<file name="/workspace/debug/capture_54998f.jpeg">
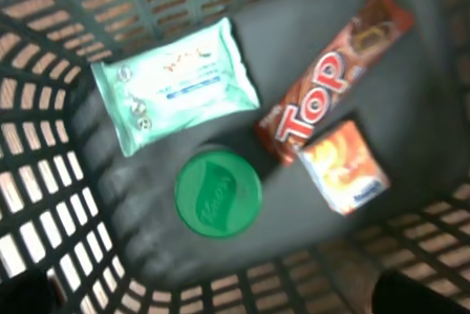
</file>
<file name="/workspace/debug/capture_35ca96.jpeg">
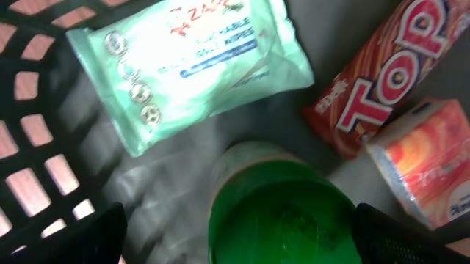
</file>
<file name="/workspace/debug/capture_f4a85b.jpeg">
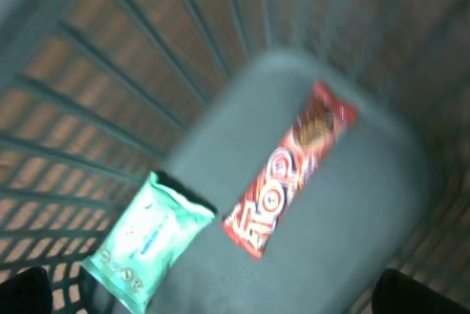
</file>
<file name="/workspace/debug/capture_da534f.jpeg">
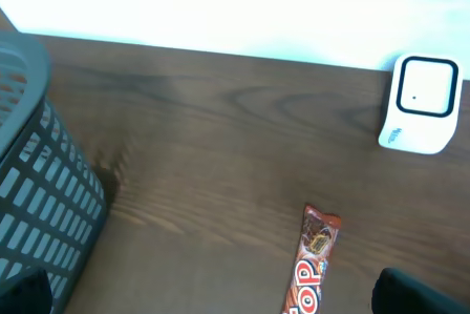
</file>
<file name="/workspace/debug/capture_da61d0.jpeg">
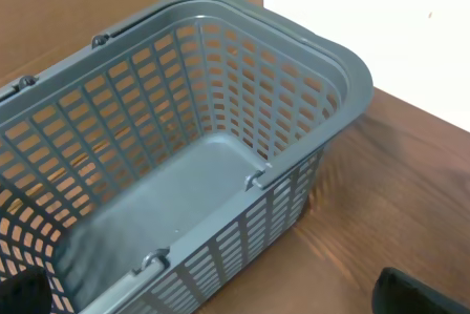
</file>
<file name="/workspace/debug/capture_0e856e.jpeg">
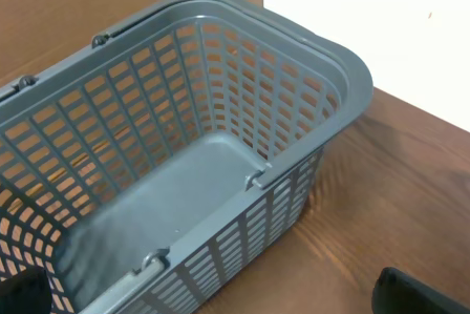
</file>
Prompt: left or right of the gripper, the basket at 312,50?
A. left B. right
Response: B.

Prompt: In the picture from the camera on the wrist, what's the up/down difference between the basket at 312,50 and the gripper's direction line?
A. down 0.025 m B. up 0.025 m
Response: B.

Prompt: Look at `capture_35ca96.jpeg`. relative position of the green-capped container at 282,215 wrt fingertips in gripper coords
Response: Right 0.017 m; up 0.008 m; back 0.008 m

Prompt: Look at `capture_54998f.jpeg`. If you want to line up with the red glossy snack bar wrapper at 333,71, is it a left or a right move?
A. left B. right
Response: B.

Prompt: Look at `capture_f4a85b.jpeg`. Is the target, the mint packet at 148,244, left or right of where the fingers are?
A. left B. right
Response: A.

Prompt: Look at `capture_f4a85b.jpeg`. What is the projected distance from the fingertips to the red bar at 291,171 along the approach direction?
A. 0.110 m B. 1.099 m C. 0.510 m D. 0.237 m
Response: D.

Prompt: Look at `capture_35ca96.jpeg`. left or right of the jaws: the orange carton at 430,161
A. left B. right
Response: B.

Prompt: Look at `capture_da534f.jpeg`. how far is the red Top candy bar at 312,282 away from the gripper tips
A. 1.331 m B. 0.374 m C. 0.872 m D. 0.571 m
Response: B.

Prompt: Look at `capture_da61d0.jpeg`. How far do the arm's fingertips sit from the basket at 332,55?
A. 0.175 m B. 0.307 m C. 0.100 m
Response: B.

